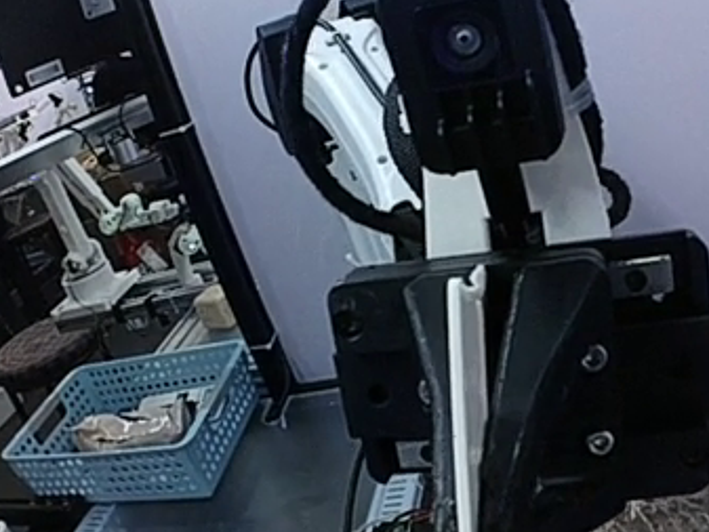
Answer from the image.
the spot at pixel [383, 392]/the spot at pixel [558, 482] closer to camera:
The spot at pixel [558, 482].
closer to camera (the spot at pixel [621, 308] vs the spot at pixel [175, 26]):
The spot at pixel [621, 308].
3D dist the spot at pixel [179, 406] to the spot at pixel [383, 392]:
0.647 metres.
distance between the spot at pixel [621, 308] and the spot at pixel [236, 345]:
0.763 metres.
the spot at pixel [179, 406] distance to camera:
0.797 metres.
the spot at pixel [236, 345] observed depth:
0.904 metres.
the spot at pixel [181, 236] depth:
1.294 metres.
